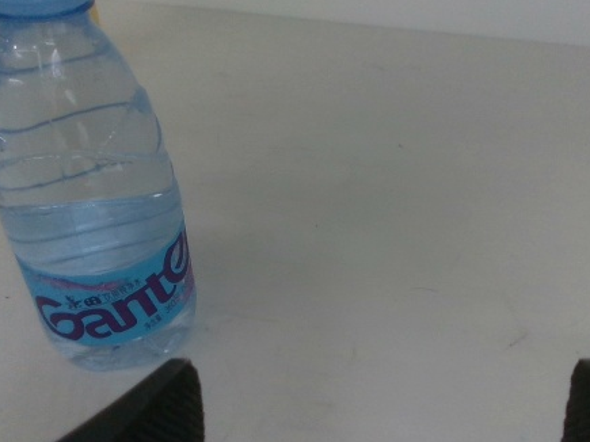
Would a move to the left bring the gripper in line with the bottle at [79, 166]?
Yes
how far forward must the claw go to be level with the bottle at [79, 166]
99 mm
